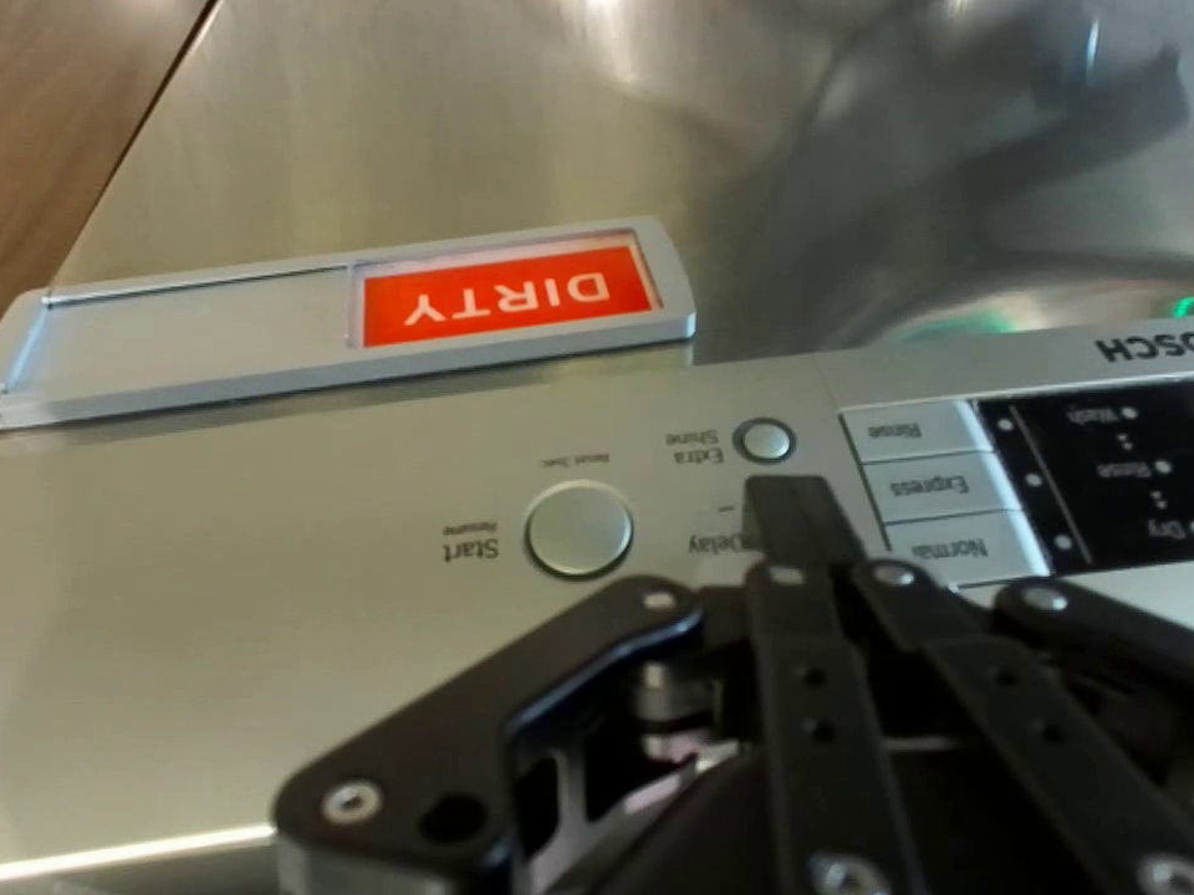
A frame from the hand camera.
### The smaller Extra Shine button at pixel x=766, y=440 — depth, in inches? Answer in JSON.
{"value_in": 7.7}

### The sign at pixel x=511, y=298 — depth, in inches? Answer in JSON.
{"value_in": 9.6}

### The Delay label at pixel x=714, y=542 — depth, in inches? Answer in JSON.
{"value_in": 7.1}

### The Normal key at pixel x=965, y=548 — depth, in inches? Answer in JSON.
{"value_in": 7.0}

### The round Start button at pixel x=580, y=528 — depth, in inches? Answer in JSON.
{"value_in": 7.2}

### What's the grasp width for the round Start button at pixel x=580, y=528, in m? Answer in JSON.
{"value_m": 0.021}

